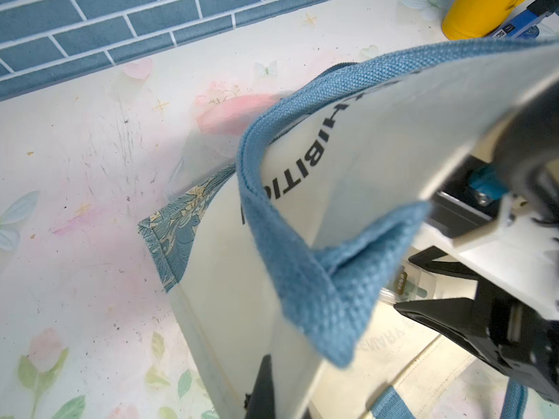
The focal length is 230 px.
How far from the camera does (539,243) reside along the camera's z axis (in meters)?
0.099

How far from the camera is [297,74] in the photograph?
439 millimetres

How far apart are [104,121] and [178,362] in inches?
14.66

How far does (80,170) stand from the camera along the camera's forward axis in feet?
1.181

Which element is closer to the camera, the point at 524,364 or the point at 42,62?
the point at 524,364

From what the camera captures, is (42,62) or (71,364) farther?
(42,62)

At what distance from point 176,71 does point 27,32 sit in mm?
223

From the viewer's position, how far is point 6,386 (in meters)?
0.258

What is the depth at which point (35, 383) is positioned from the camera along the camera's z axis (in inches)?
10.23

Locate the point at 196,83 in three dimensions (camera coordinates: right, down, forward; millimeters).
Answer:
(-147, -205, 422)

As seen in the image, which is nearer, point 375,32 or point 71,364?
point 71,364

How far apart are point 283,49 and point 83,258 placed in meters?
0.462

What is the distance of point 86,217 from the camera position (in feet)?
1.093

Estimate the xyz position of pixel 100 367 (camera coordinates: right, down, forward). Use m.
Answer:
(-0.213, 0.176, 0.267)

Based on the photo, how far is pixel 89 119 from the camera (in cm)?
39.6

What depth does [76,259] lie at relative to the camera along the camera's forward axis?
0.311 m

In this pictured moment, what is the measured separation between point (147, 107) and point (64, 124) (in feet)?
0.443
